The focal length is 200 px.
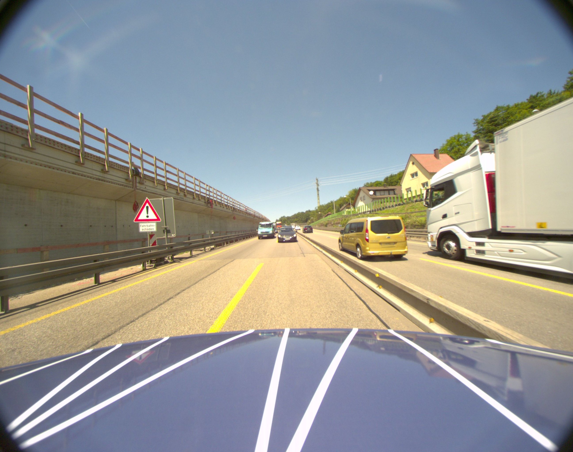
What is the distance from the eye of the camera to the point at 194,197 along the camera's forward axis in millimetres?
18175

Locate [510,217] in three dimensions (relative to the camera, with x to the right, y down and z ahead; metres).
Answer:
(6.01, -0.28, 5.43)

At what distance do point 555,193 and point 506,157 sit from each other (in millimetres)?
1534

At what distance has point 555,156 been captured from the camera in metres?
4.45

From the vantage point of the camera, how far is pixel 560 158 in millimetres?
4371

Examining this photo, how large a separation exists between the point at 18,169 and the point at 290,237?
1526 centimetres

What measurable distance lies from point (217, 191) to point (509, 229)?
2367cm

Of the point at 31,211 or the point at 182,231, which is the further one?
the point at 182,231

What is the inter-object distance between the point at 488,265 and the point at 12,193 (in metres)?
15.8

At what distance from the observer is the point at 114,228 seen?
10.9 meters

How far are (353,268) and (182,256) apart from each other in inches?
429

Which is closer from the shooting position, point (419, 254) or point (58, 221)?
point (419, 254)

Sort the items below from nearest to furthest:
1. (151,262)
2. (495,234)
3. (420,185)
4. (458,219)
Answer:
(495,234) → (458,219) → (151,262) → (420,185)

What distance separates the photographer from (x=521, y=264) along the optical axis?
17.5 feet

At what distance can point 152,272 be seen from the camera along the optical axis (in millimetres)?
8242

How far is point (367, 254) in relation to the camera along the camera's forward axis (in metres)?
7.38

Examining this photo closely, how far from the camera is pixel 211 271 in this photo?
8.00m

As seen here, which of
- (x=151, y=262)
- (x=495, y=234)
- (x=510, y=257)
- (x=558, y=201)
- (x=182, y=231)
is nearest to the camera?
(x=558, y=201)

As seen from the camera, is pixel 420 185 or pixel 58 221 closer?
pixel 58 221

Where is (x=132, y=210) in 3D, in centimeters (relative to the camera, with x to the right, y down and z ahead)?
(-939, -104, 1215)

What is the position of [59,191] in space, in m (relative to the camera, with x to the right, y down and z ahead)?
(-9.20, -1.49, 8.10)

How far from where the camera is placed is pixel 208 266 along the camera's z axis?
906 centimetres

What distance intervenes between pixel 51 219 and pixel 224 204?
61.1 ft
